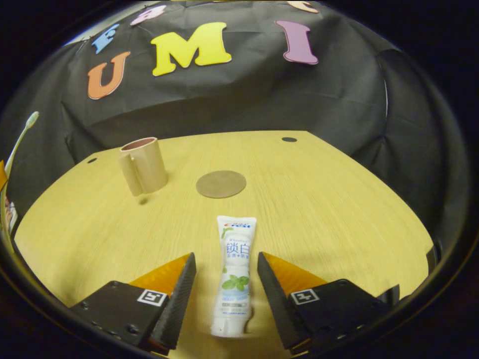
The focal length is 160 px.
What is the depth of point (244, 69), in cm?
45.4
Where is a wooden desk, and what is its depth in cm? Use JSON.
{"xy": [332, 199], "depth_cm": 21.7}
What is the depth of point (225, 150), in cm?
43.5
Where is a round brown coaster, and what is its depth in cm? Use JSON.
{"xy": [221, 184], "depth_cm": 28.4}
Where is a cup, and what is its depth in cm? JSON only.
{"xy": [142, 165], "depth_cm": 24.4}
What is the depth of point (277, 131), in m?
0.583
